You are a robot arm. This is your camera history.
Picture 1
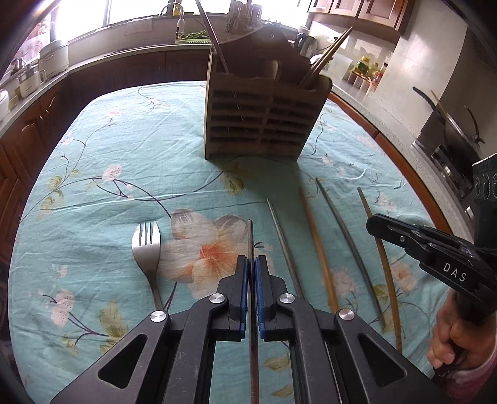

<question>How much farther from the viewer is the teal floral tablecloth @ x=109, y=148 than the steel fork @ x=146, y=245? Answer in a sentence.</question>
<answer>The teal floral tablecloth @ x=109, y=148 is 7.2 centimeters farther back.</answer>
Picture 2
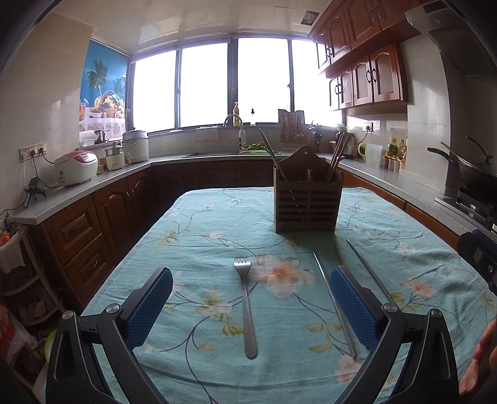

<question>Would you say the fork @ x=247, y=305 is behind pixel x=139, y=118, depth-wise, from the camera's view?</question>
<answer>No.</answer>
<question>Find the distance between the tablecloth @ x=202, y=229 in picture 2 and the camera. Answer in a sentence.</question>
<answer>It's about 39.5 centimeters away.</answer>
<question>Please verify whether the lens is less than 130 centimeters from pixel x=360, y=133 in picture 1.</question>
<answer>Yes.</answer>
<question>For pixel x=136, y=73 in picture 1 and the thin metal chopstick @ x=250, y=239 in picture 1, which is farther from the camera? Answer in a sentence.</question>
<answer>I'd go with pixel x=136, y=73 in picture 1.</answer>
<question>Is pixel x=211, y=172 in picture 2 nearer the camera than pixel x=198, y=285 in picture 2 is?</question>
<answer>No.</answer>
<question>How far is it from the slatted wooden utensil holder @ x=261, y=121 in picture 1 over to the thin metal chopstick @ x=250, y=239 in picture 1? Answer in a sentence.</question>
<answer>The distance is about 15.4 centimeters.</answer>
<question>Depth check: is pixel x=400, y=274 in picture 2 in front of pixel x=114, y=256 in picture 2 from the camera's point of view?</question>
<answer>Yes.</answer>
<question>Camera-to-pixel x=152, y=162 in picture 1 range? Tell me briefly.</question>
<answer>Approximately 24.6 centimeters.</answer>
